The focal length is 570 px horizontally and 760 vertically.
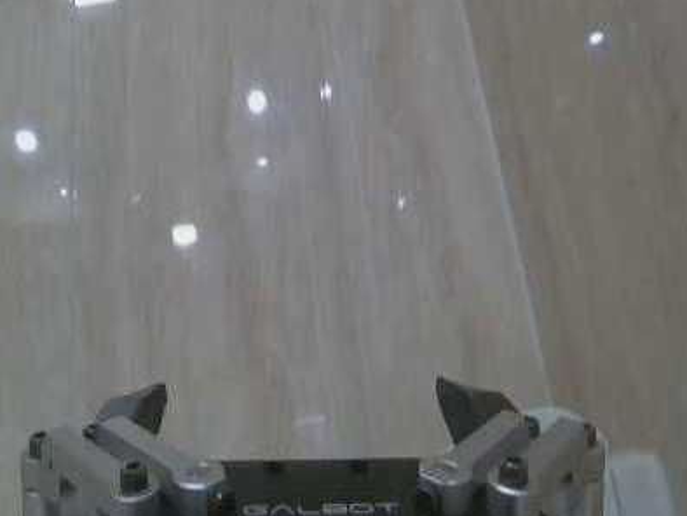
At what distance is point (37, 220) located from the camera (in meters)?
0.57

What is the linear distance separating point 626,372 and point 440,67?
0.29m

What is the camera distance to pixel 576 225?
1.557 ft

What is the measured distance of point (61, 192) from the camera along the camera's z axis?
57.6 cm

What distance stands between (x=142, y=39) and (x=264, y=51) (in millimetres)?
151

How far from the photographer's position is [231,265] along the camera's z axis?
1.782ft

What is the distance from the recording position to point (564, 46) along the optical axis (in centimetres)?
45.8

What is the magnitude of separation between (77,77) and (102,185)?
12.2cm

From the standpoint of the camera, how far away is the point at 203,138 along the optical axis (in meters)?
0.59

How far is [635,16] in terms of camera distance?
37.3 cm

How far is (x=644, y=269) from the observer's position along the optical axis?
0.40 meters

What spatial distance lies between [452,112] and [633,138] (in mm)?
219

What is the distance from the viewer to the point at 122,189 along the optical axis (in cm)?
57.7

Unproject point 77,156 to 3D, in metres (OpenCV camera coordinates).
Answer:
(-0.294, -0.085, 0.591)

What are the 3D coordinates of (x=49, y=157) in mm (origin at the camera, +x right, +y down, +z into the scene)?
(-327, -84, 591)

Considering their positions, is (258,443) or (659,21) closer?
(659,21)

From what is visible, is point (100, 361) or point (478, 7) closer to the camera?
point (100, 361)

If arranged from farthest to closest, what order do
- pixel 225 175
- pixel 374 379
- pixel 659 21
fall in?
pixel 225 175 → pixel 374 379 → pixel 659 21

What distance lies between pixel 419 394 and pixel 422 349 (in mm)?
31

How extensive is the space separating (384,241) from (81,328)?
0.984 feet

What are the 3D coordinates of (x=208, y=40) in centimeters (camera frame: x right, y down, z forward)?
(-15.8, -19.0, 63.6)

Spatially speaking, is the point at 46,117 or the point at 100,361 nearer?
the point at 100,361

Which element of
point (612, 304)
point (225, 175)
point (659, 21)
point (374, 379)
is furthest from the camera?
point (225, 175)
